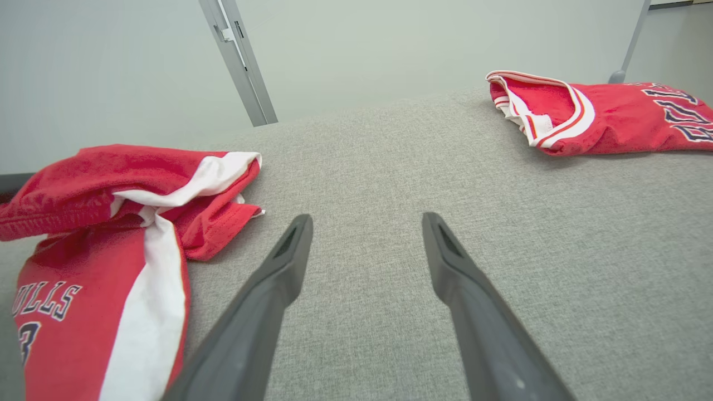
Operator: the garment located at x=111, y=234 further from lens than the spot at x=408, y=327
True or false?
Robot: True
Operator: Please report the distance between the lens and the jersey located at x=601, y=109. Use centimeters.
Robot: 26.0
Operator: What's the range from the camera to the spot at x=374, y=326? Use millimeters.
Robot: 168
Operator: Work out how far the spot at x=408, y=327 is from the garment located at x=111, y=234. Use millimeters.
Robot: 255
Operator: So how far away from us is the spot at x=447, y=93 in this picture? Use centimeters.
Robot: 43.5
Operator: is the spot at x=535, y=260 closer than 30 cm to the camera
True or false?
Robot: True
